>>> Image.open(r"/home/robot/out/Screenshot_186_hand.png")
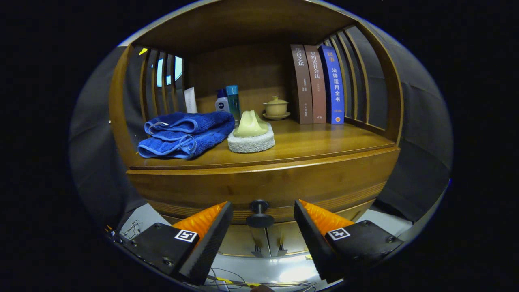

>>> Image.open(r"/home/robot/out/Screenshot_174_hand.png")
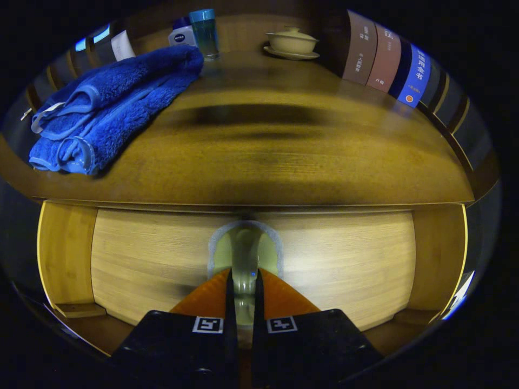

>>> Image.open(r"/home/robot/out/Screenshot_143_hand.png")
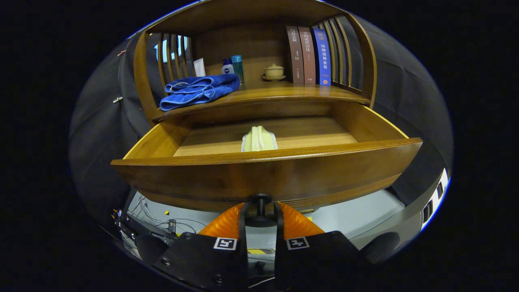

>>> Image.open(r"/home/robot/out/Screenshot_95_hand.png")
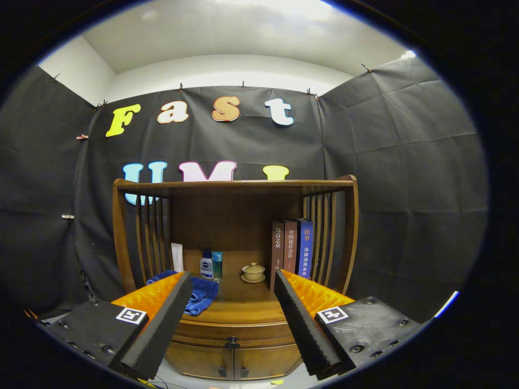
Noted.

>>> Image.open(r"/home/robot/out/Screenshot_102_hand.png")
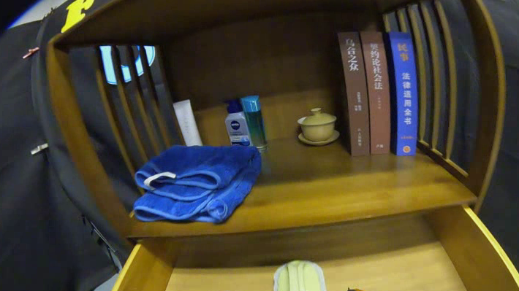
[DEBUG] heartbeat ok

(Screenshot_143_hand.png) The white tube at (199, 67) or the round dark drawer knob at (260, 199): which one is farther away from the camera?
the white tube
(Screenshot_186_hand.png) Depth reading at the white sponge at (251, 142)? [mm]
181 millimetres
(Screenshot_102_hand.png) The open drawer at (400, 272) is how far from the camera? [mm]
253 millimetres
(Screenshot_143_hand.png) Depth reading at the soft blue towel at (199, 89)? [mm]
244 millimetres
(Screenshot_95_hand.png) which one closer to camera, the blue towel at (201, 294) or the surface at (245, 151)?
the blue towel at (201, 294)
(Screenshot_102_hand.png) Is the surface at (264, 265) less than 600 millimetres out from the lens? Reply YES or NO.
YES
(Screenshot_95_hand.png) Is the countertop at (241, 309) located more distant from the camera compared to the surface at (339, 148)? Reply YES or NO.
NO
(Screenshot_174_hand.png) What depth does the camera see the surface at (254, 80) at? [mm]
136 millimetres
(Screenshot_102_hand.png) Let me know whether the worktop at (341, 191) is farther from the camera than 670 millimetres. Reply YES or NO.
NO
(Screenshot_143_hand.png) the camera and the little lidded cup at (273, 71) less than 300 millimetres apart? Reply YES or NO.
NO
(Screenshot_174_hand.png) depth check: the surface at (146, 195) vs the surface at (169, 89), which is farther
the surface at (169, 89)
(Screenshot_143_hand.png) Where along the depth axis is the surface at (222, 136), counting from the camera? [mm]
338 millimetres
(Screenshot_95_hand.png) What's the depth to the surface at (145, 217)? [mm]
426 millimetres
